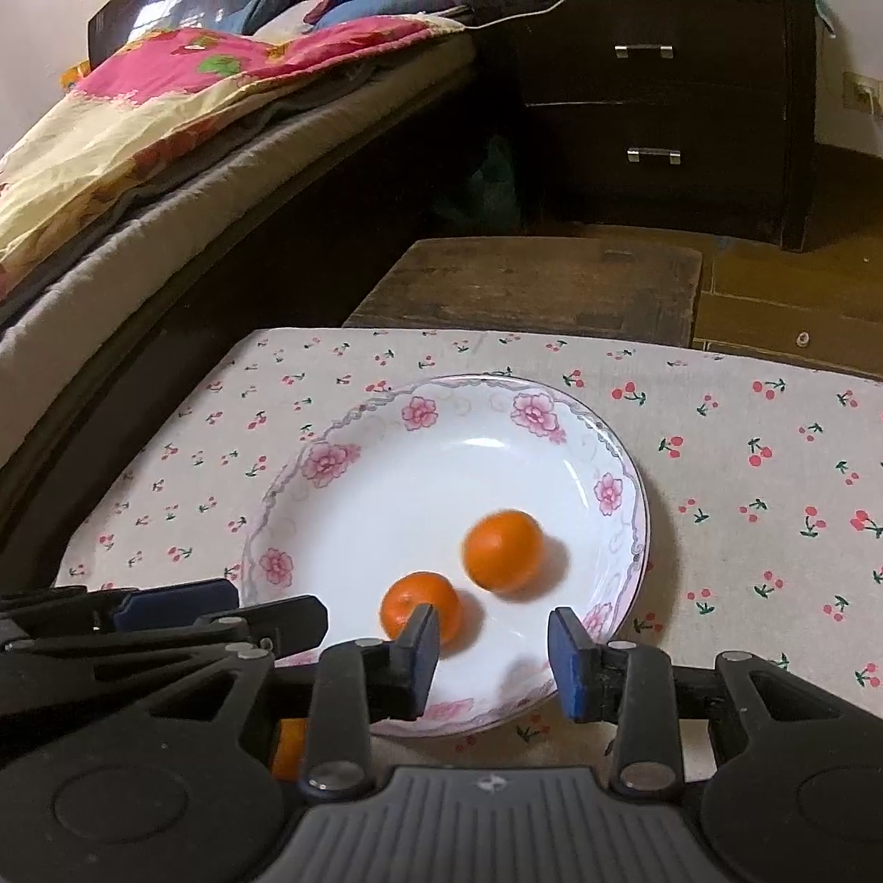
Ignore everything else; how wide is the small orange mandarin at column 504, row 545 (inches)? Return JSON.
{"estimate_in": 1.3}
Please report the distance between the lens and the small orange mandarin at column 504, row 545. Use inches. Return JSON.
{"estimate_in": 8.4}
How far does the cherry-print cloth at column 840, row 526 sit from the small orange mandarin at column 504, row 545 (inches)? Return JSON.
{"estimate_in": 6.3}
